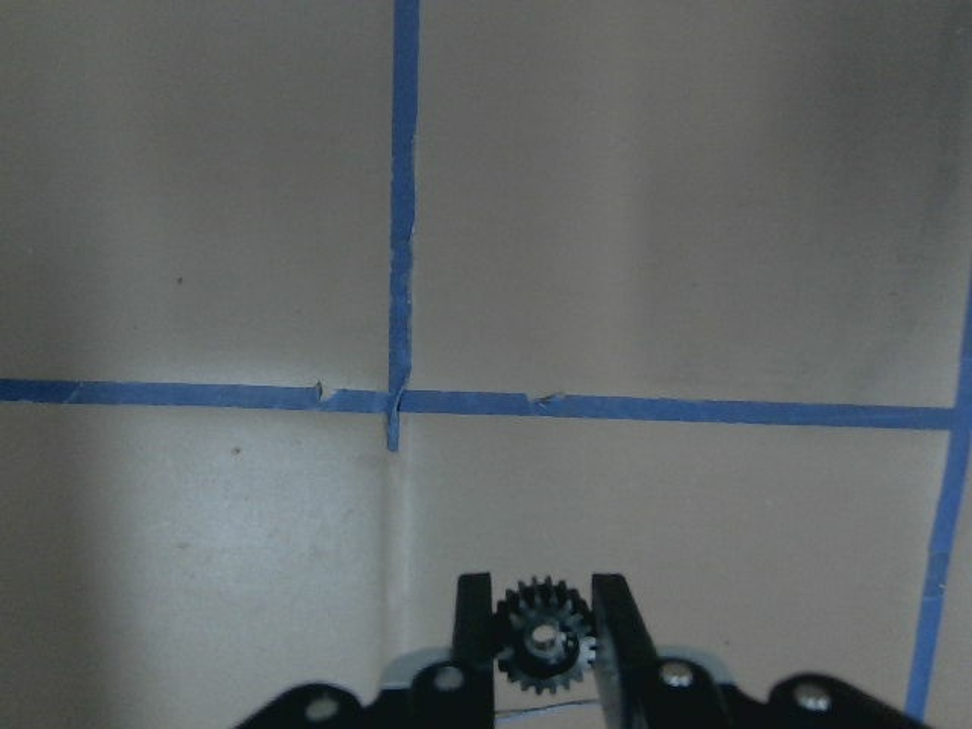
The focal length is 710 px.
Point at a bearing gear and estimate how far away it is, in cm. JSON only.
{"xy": [552, 608], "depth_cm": 14.3}
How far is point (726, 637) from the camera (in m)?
0.328
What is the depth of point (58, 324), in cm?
29.9
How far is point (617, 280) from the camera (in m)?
0.298
